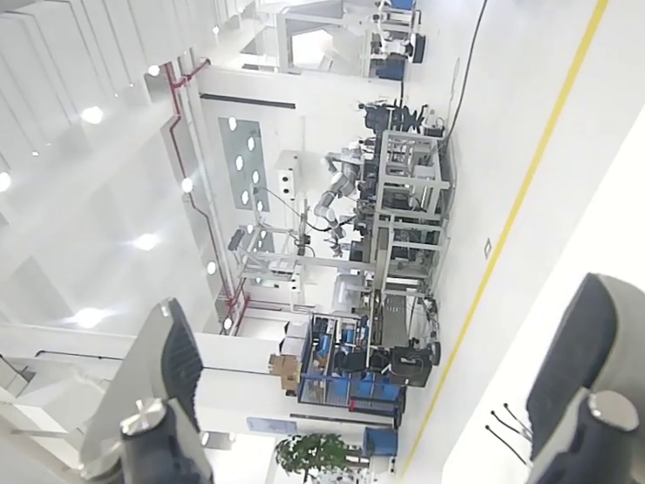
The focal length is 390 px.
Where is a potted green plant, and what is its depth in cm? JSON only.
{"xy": [305, 451], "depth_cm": 570.8}
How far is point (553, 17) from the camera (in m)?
2.16
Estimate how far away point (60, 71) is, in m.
3.10
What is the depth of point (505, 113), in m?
2.82
